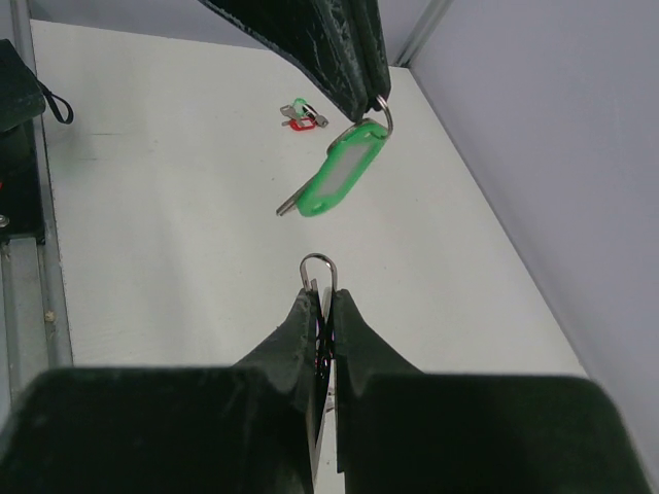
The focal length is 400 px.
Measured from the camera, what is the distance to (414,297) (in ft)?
1.92

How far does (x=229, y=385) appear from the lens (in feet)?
0.11

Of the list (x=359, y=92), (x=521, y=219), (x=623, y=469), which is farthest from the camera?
(x=521, y=219)

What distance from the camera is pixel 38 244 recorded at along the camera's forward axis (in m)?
0.42

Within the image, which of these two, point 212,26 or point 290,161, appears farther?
point 212,26

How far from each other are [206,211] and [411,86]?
583mm

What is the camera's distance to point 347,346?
0.09 m

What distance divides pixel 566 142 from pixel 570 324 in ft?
1.02

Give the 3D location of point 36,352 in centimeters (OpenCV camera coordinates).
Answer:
(-27.5, 9.6, 37.0)

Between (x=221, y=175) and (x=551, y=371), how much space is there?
0.58 m

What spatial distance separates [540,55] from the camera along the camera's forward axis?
26.91 inches

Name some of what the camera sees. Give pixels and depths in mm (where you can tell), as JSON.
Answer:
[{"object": "green-tagged key", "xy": [339, 178], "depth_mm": 138}, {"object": "table", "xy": [155, 206], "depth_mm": 488}, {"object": "keyring", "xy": [317, 260]}]

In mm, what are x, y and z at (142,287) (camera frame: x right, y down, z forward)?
(-206, 41, 436)

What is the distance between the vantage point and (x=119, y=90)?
0.55m

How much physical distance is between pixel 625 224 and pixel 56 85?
2.729ft

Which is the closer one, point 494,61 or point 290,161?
point 290,161

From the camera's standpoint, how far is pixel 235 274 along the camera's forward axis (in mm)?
488

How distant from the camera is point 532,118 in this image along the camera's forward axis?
2.323 feet
